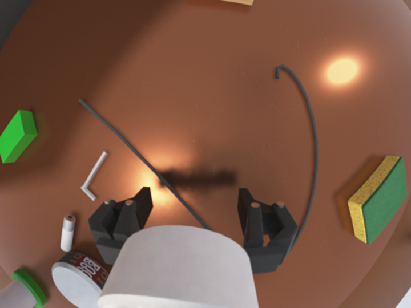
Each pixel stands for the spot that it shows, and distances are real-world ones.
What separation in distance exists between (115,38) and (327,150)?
0.266m

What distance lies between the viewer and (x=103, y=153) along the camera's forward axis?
157mm

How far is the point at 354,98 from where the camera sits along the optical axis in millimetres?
167

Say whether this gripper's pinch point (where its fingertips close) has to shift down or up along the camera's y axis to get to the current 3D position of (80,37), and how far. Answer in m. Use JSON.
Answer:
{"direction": "up", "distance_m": 0.174}

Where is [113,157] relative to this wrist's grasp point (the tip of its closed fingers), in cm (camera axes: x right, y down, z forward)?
(-8.3, -2.7, 4.1)

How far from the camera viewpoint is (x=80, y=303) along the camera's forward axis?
0.135 metres

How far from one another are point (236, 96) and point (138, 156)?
10.6 cm

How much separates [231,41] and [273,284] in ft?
0.937

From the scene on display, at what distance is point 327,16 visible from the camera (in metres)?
0.160

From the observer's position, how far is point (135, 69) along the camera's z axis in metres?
0.159

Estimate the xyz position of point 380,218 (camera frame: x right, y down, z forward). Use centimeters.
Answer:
(22.0, 8.1, 14.4)

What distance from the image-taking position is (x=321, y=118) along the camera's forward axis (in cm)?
16.7

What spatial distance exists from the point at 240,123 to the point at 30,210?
0.976 ft

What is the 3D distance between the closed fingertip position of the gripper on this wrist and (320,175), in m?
0.141

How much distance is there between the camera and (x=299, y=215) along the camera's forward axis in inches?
6.74

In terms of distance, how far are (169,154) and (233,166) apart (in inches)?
2.33

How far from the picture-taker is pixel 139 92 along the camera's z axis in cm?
16.0

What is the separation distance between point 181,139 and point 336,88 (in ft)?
0.611

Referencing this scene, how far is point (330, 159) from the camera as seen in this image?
0.555 ft

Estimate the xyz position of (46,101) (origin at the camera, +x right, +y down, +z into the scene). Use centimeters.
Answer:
(-19.6, -6.5, 15.6)

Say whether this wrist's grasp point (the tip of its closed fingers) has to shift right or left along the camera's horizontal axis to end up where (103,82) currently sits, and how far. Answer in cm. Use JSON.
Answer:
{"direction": "left", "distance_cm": 9.9}

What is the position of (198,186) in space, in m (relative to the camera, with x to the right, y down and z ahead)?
(-0.007, 0.030, 0.166)
